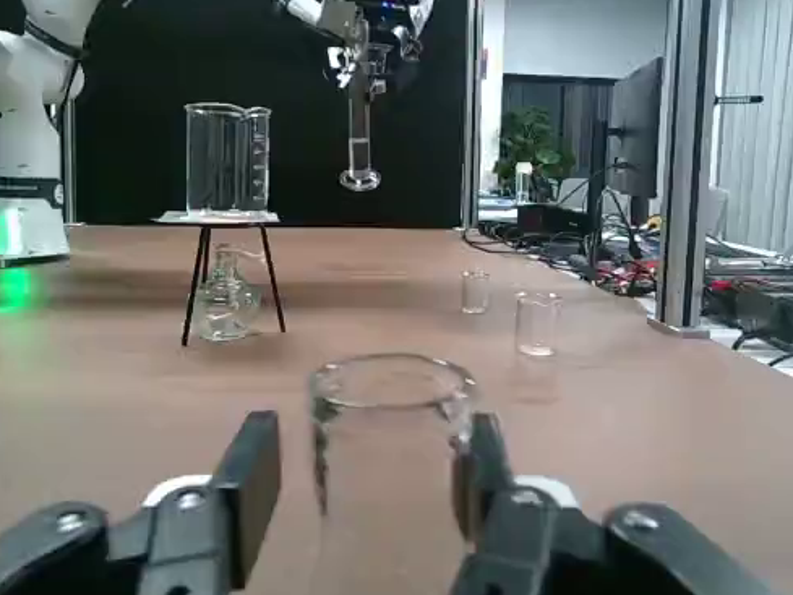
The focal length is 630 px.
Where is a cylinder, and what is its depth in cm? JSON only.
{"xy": [391, 410], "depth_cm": 14.5}
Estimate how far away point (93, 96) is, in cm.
176.3
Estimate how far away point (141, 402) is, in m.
0.487
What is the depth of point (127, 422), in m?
0.452
